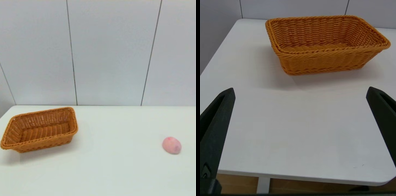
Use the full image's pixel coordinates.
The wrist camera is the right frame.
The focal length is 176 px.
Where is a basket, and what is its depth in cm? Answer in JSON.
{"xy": [327, 43], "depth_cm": 58.3}
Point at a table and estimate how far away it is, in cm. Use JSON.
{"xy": [304, 122], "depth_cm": 36.6}
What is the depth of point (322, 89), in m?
0.437
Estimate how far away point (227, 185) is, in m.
0.887
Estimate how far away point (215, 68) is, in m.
0.470
